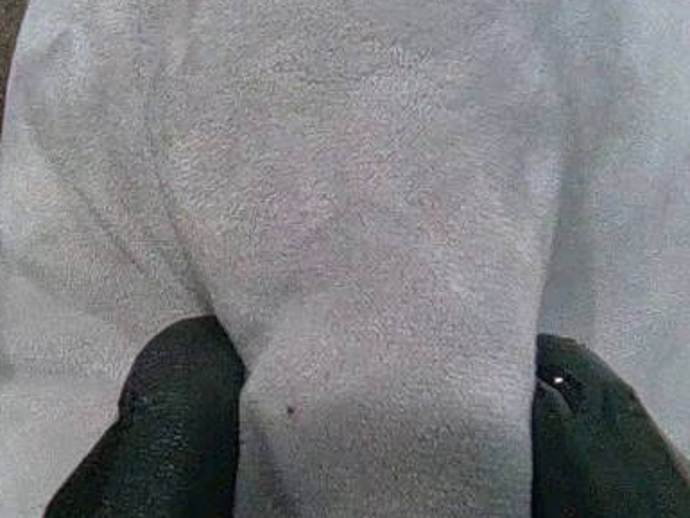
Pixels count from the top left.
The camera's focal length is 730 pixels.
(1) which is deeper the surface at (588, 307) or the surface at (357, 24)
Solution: the surface at (588, 307)
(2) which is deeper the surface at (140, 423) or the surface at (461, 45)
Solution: the surface at (461, 45)
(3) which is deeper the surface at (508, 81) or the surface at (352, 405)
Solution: the surface at (508, 81)
